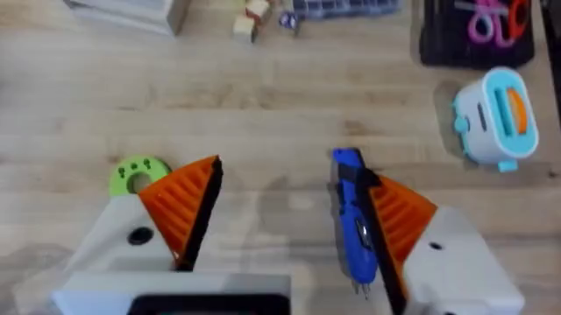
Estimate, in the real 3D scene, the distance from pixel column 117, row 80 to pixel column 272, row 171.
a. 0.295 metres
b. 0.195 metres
a
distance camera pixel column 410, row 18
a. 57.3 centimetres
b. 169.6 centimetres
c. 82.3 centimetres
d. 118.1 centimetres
a
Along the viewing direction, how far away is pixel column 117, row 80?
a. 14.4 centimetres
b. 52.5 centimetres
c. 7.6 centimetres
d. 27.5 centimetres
b
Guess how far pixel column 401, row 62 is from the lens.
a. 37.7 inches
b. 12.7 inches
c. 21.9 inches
c
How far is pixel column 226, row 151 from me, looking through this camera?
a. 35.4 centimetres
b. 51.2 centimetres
b
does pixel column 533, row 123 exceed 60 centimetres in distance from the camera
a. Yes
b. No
b
